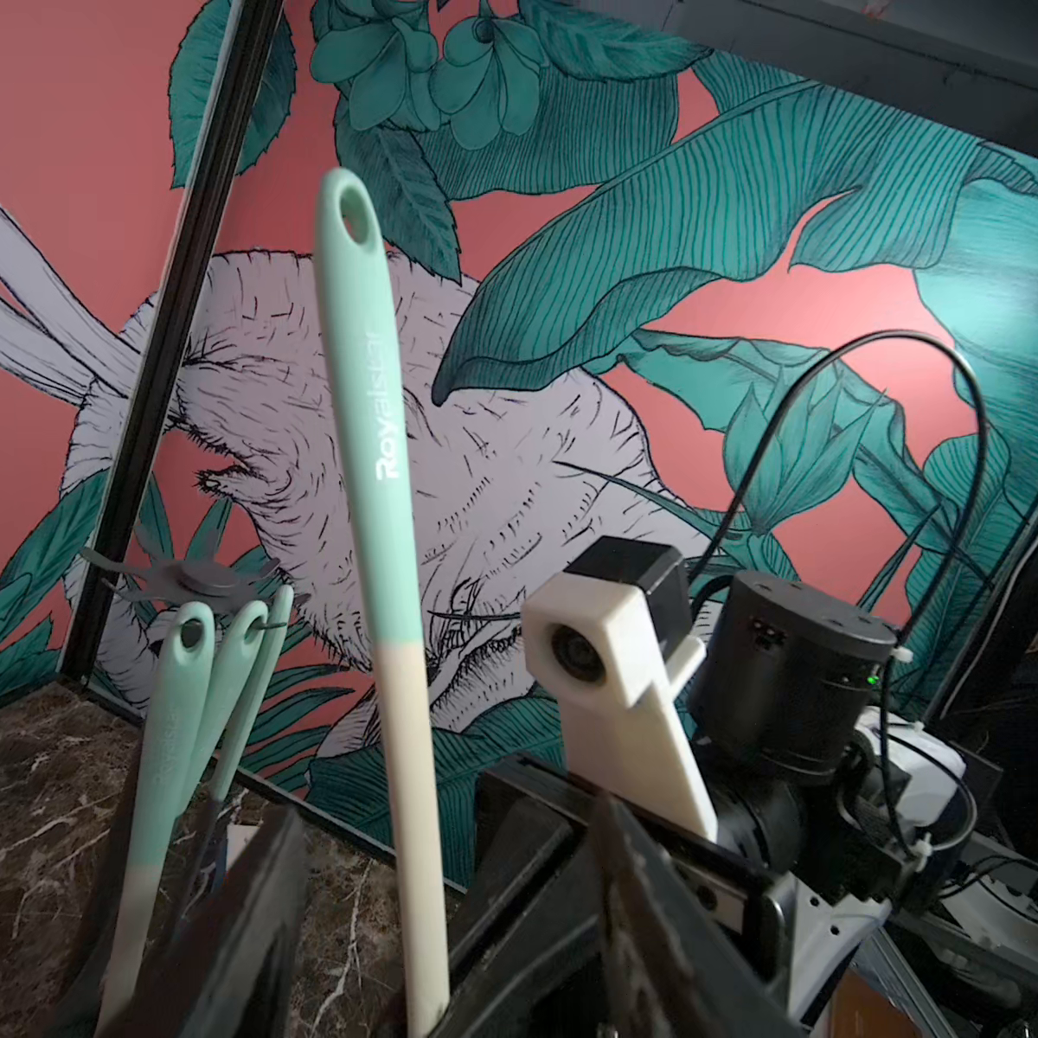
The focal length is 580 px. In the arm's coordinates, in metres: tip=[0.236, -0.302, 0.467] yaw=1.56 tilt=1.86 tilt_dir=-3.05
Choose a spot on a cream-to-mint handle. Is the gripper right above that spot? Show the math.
Cream-to-mint handle: pixel (381, 450)
Where the gripper would land: below the picture
Offset right in the picture ≈ -0.028 m
Offset up in the picture ≈ -0.002 m
Picture right, in the arm's axes = (cos(yaw), sin(yaw)) = (cos(1.56), sin(1.56)) = (0.011, 1.000)
Picture up, in the arm's axes = (-sin(yaw), cos(yaw)) = (-1.000, 0.011)
Move = offset right × picture right + offset up × picture up = -0.028 × (0.011, 1.000) + (-0.002) × (-1.000, 0.011) = (0.002, -0.028) m
Target = tip + move = (0.236, -0.302) + (0.002, -0.028) = (0.238, -0.330) m
Length of the move = √(0.002² + (-0.028)²) = 0.028 m
Lined up (within 0.02 m)? 0.028 ≥ 0.02, so no
